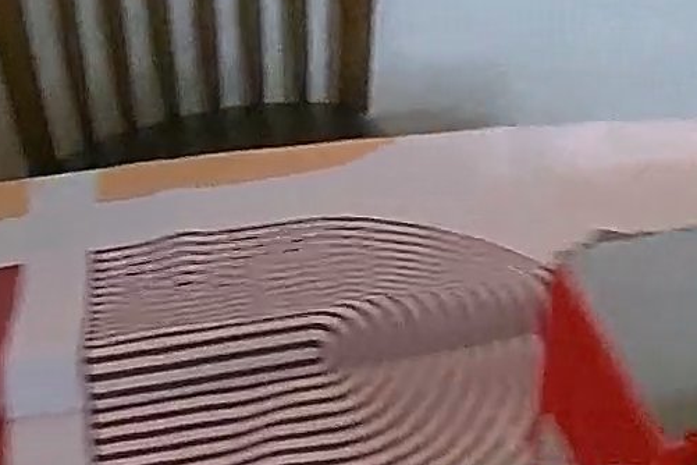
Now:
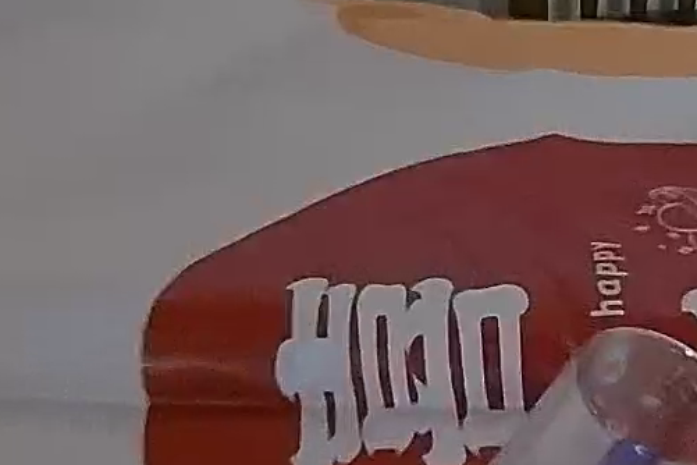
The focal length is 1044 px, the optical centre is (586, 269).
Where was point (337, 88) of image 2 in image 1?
out of view
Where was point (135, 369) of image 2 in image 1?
out of view
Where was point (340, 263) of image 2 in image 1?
out of view
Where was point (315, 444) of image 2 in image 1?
out of view
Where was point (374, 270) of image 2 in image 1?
out of view
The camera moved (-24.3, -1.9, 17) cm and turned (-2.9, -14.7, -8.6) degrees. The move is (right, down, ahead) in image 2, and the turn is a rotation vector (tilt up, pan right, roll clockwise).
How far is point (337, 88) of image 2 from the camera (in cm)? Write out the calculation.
In image 1: out of view, so can't triangulate
Depth by eye ≈ 34.7 cm
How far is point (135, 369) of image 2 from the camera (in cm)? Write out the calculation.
In image 1: out of view, so can't triangulate
Depth by eye ≈ 24.4 cm
